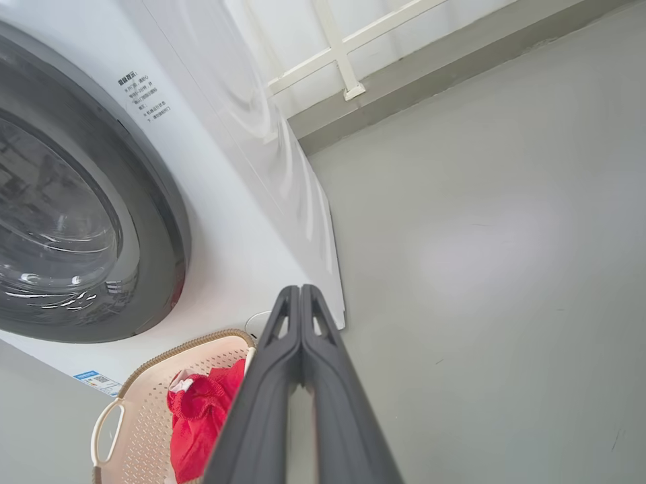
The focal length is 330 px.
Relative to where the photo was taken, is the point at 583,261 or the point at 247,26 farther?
the point at 247,26

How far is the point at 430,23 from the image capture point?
3.934ft

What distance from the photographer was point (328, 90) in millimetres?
1283

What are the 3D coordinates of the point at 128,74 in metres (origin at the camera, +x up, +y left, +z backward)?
(0.161, 0.187, -0.309)

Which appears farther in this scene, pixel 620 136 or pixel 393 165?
pixel 393 165

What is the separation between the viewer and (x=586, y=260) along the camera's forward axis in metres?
0.524

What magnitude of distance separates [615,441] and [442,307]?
264mm

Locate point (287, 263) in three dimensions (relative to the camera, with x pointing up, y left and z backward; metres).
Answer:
(-0.030, 0.052, -0.470)

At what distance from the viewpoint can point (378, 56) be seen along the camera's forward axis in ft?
4.084

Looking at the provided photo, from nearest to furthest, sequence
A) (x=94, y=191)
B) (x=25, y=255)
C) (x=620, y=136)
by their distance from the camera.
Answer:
(x=94, y=191), (x=25, y=255), (x=620, y=136)

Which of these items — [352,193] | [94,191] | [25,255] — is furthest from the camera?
[352,193]

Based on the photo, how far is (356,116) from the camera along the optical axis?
1.159 m

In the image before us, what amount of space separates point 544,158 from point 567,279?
0.319m

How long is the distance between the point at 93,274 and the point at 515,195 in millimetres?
763

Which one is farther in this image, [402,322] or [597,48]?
[597,48]

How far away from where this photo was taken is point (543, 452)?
1.210 ft

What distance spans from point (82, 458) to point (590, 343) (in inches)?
38.45

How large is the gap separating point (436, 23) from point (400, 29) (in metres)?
0.122

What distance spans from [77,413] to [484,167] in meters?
1.176

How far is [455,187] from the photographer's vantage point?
2.539 feet

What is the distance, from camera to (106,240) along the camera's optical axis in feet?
1.463

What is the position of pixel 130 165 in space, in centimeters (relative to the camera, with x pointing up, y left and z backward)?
(7.9, 19.5, -32.2)

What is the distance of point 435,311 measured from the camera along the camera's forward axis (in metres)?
0.566
